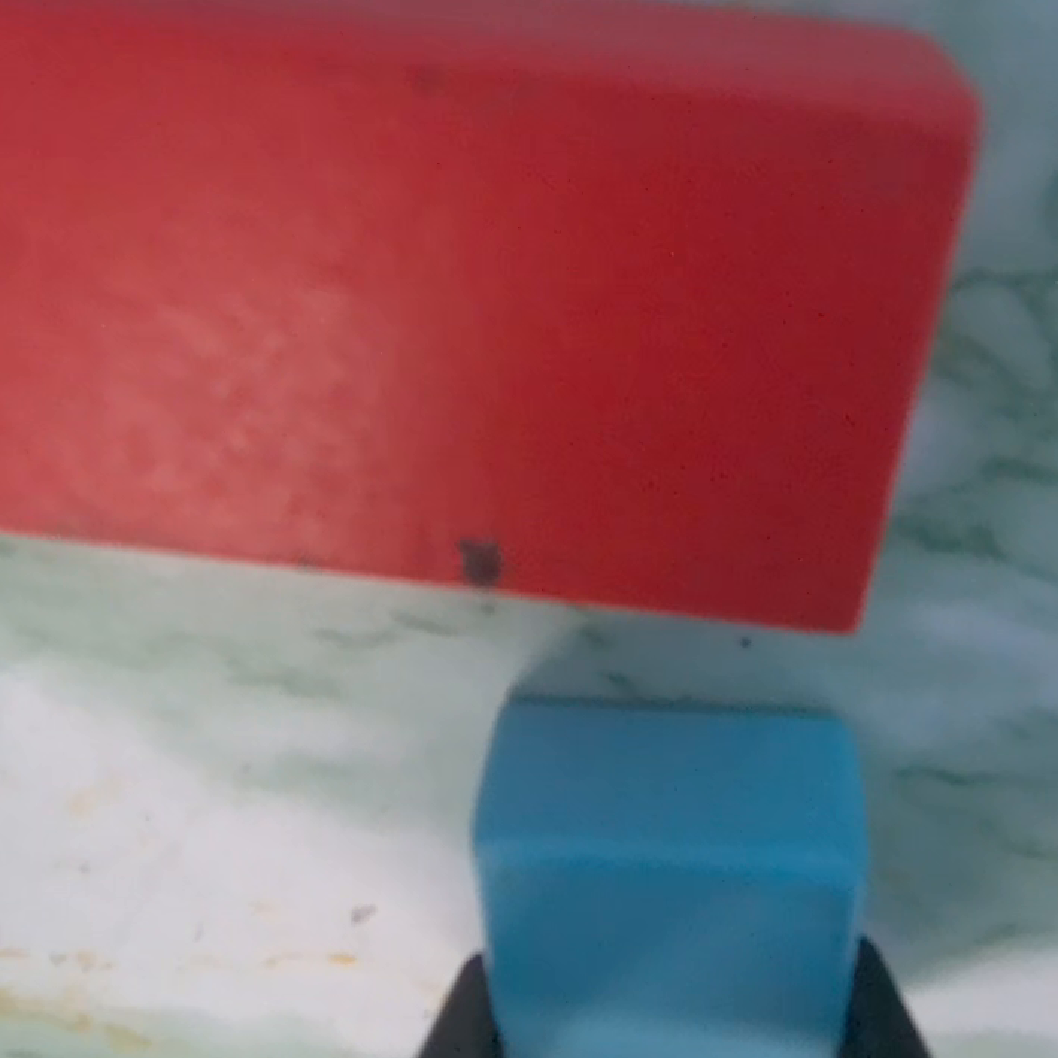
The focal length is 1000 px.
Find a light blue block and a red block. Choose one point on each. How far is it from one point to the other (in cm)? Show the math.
Light blue block: pixel (672, 833), depth ≈ 7.2 cm
Red block: pixel (233, 254), depth ≈ 5.0 cm
Offset in the image plane ≈ 4.2 cm
Depth offset = 7.2 − 5.0 = 2.2 cm
Distance = √(offset in the image plane² + depth offset²) = √(4.2² + 2.2²) = 4.7 cm
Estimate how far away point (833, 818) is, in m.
0.074
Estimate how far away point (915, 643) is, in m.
0.078
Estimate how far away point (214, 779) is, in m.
0.090
